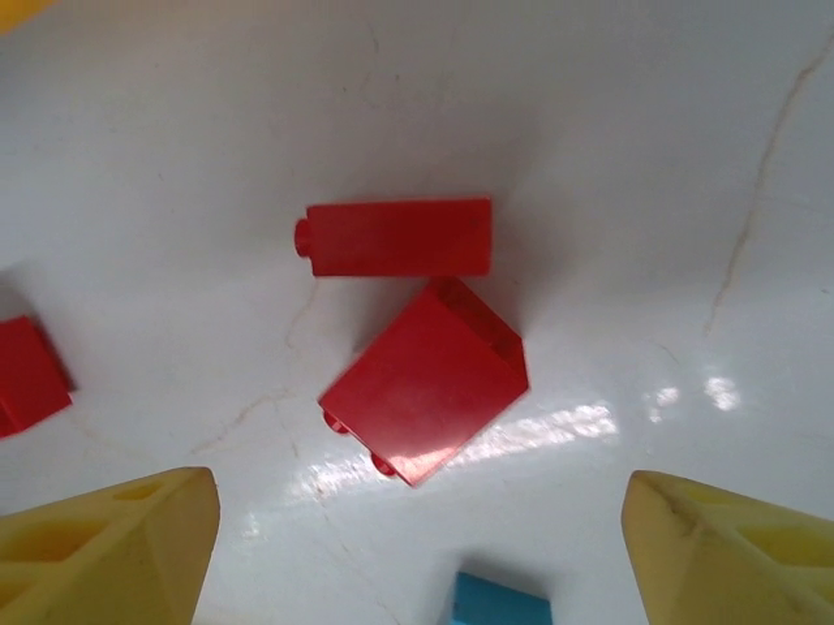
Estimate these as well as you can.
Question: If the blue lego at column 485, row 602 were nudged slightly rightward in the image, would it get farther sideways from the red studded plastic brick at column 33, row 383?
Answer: yes

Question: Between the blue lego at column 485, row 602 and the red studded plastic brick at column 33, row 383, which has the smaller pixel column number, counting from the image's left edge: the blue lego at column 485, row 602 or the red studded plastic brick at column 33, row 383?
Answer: the red studded plastic brick

